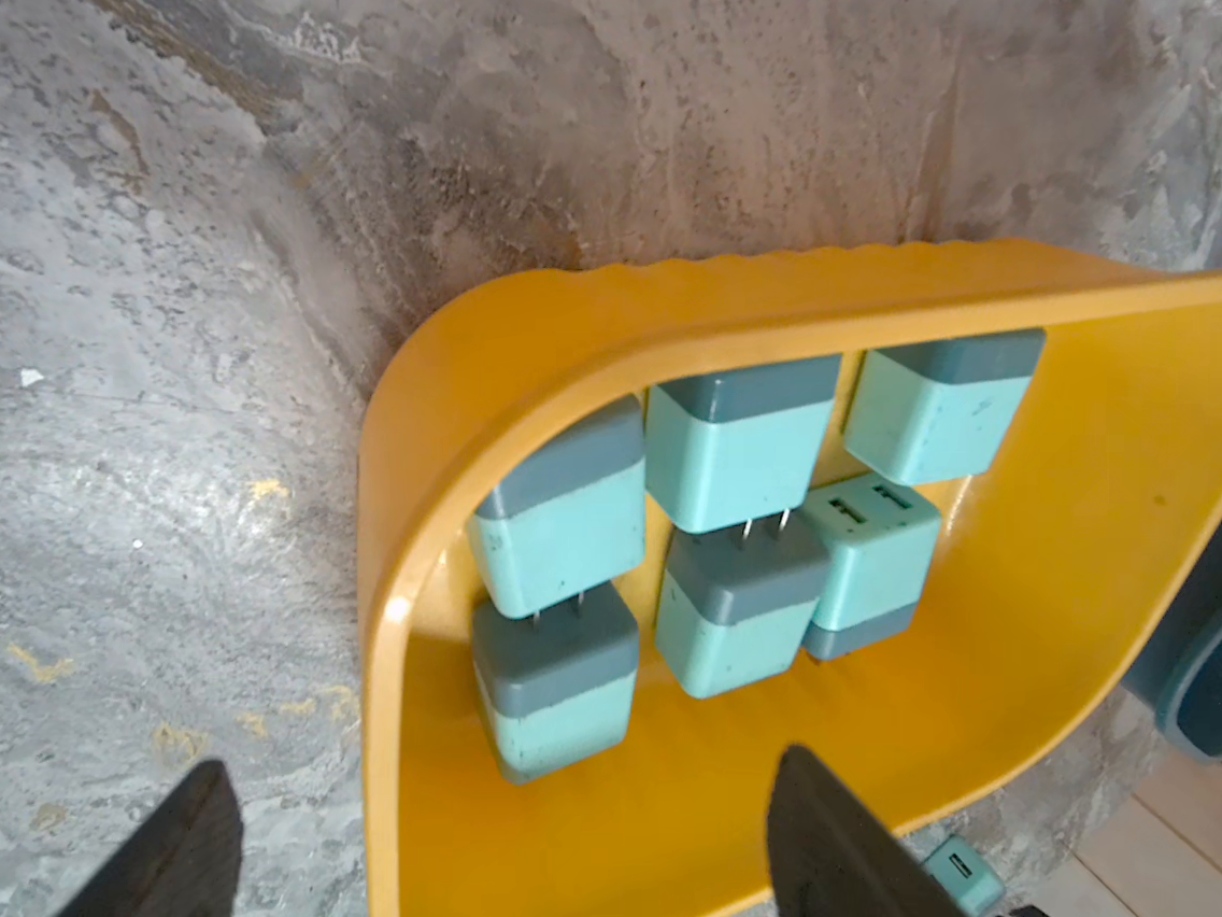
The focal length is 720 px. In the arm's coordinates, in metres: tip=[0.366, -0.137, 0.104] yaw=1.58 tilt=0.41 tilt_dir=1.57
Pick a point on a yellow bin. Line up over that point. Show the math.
Yellow bin: at (385, 608)
Spot straight below the gripper: (353, 435)
Gap right in the image ≈ -0.010 m (measured in the arm's xy plane; from this camera angle, the point appears right of the landing spot)
Gap up in the image ≈ 0.012 m (measured in the arm's xy plane; from this camera angle, the point appears below the landing spot)
Image right, in the arm's axes = (cos(yaw), sin(yaw)) = (cos(1.58), sin(1.58)) = (-0.009, 1.000)
Image up, in the arm's axes = (-sin(yaw), cos(yaw)) = (-1.000, -0.009)
Move = gap right × image right + gap up × image up = -0.010 × (-0.009, 1.000) + 0.012 × (-1.000, -0.009) = (-0.012, -0.010) m
Goal = tip + move = (0.366, -0.137) + (-0.012, -0.010) = (0.354, -0.147) m
Distance to move = √((-0.012)² + (-0.010)²) = 0.016 m
Lined up to begin with (within 0.02 m)? 0.016 < 0.02, so yes
